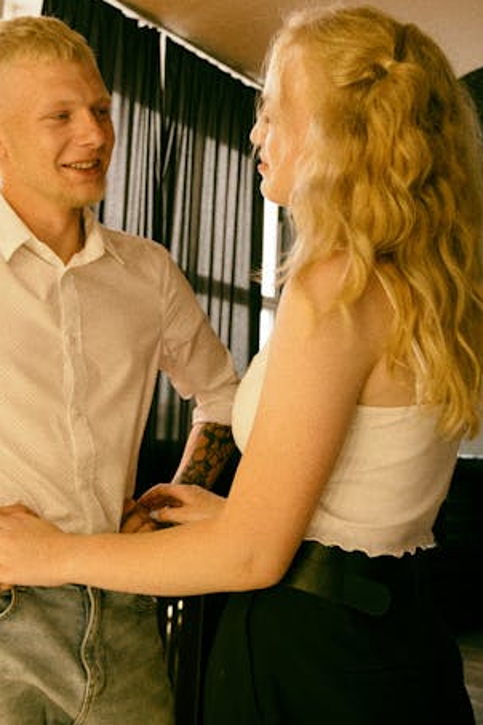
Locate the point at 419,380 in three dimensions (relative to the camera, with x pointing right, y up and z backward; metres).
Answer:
(0.21, -0.02, -0.99)

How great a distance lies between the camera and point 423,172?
3.32 feet

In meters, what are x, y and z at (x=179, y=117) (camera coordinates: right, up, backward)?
(-0.36, 1.42, -4.75)

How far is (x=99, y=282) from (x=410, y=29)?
0.63 meters

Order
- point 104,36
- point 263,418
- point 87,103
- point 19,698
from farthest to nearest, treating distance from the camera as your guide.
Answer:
1. point 104,36
2. point 87,103
3. point 19,698
4. point 263,418

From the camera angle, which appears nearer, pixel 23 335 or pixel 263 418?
pixel 263 418

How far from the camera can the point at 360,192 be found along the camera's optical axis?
39.1 inches

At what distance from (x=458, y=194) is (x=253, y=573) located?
1.78ft

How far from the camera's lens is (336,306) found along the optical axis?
3.08ft

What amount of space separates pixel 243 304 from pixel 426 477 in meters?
4.19

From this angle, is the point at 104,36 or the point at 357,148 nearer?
the point at 357,148

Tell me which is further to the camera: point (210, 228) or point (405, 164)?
point (210, 228)

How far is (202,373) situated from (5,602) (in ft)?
2.03

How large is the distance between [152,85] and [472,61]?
7.98 feet

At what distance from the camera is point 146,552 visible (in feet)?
3.31

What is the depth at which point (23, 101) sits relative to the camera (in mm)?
1370

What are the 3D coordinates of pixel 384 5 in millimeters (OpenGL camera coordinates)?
(820, 2043, -4665)

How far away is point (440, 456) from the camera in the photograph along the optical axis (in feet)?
3.47

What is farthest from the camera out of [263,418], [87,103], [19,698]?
[87,103]

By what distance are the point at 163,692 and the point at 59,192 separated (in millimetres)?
820

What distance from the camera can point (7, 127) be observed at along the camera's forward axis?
1.37 meters

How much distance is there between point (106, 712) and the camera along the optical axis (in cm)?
122

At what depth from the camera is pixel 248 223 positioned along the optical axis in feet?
17.3
